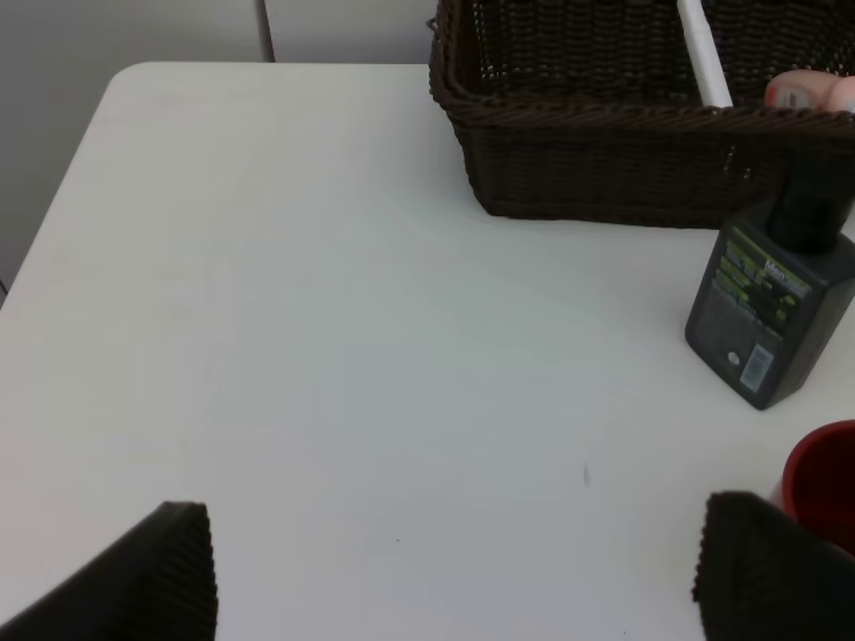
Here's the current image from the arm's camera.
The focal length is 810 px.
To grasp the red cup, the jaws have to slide right.
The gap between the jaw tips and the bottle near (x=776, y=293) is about 12.0 inches.
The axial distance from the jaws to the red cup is 7.6 inches.
